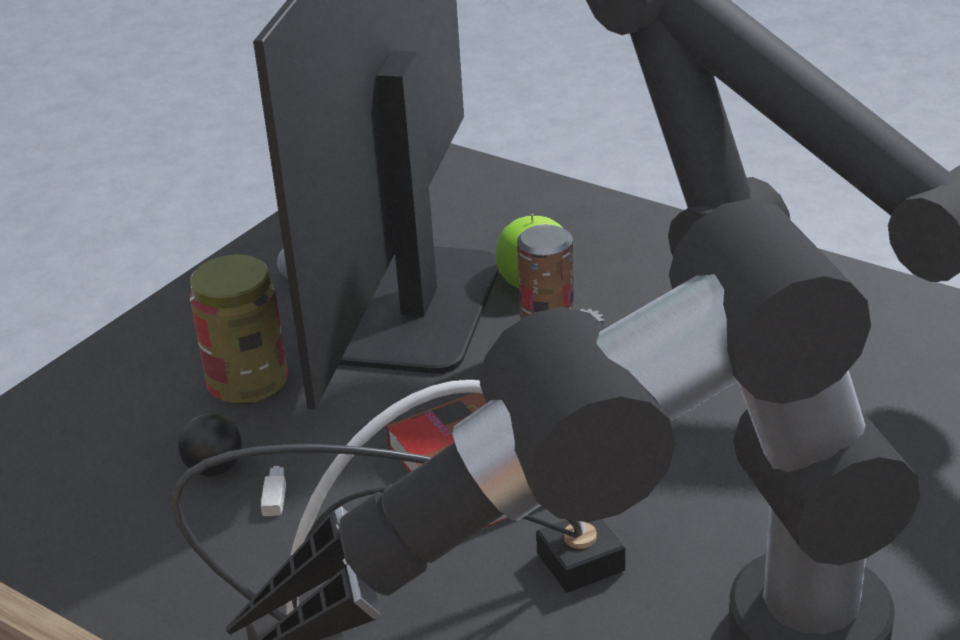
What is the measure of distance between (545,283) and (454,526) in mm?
515

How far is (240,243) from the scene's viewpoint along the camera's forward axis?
173.9cm

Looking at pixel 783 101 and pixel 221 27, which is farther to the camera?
pixel 221 27

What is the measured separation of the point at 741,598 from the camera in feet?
3.904

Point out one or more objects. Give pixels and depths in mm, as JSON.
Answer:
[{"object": "plug", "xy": [273, 492], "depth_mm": 1358}, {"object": "jar", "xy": [238, 329], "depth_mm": 1433}]

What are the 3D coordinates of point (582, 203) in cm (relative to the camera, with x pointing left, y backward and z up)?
(-11.8, -177.2, 13.4)

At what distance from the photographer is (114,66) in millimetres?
4389

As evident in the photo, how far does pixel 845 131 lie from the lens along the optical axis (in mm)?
1352

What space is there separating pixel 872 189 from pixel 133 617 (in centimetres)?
73.2

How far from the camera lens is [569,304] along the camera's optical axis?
1484 mm

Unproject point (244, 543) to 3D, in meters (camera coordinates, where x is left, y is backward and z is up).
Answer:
(0.203, -1.324, -0.192)

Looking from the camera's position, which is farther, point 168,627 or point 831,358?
point 168,627

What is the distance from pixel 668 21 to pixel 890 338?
1.297ft

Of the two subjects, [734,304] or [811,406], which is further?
[811,406]

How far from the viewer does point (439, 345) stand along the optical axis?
1.535 m

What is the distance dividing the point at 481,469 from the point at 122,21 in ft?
13.062

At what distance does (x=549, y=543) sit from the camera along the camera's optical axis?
1.261 meters

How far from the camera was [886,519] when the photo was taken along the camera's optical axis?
1.083m
